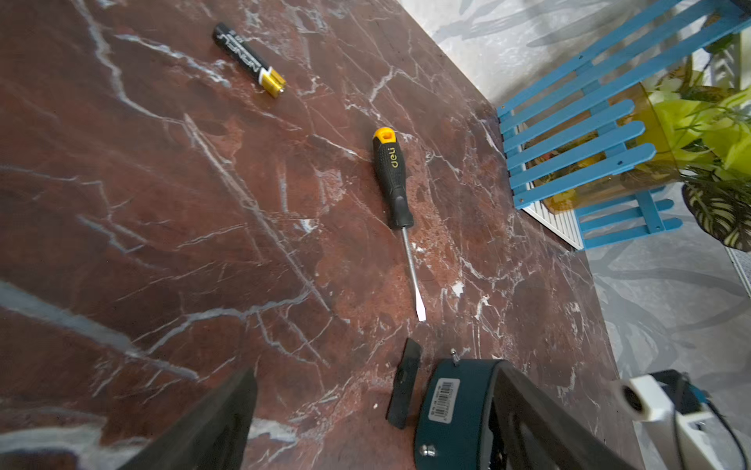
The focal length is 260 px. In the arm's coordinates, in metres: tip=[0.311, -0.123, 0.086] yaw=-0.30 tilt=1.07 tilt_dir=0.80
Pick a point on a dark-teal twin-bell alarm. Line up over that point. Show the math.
Dark-teal twin-bell alarm: at (467, 431)
Going straight down, the gripper lands at: (289, 375)
Error right in the image ≈ 0.104 m
Error up in the image ≈ -0.031 m
Image right, in the arm's axes = (cos(yaw), sin(yaw)) = (cos(-0.30), sin(-0.30)) = (0.955, -0.296)
Image up, in the arm's axes = (-sin(yaw), cos(yaw)) = (0.296, 0.955)
Move = error right × image right + error up × image up = 0.104 × (0.955, -0.296) + (-0.031) × (0.296, 0.955) = (0.090, -0.060) m
New position = tip + move = (0.311, -0.123) + (0.090, -0.060) = (0.401, -0.183) m
Distance to move = √(0.090² + (-0.060)²) = 0.108 m
Already lined up (within 0.02 m)? 0.108 ≥ 0.02, so no
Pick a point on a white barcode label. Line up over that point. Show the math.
White barcode label: at (443, 399)
Going straight down, the gripper lands at: (289, 375)
Error right in the image ≈ 0.109 m
Error up in the image ≈ -0.017 m
Image right, in the arm's axes = (cos(yaw), sin(yaw)) = (cos(-0.30), sin(-0.30)) = (0.955, -0.296)
Image up, in the arm's axes = (-sin(yaw), cos(yaw)) = (0.296, 0.955)
Move = error right × image right + error up × image up = 0.109 × (0.955, -0.296) + (-0.017) × (0.296, 0.955) = (0.099, -0.048) m
New position = tip + move = (0.311, -0.123) + (0.099, -0.048) = (0.410, -0.171) m
Distance to move = √(0.099² + (-0.048)²) = 0.110 m
Already lined up (within 0.02 m)? 0.110 ≥ 0.02, so no
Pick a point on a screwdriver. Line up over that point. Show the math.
Screwdriver: at (392, 178)
Going straight down, the gripper lands at: (289, 375)
Error right in the image ≈ 0.066 m
Error up in the image ≈ 0.143 m
Image right, in the arm's axes = (cos(yaw), sin(yaw)) = (cos(-0.30), sin(-0.30)) = (0.955, -0.296)
Image up, in the arm's axes = (-sin(yaw), cos(yaw)) = (0.296, 0.955)
Move = error right × image right + error up × image up = 0.066 × (0.955, -0.296) + 0.143 × (0.296, 0.955) = (0.105, 0.117) m
New position = tip + move = (0.311, -0.123) + (0.105, 0.117) = (0.416, -0.006) m
Distance to move = √(0.105² + 0.117²) = 0.157 m
Already lined up (within 0.02 m)? 0.157 ≥ 0.02, so no
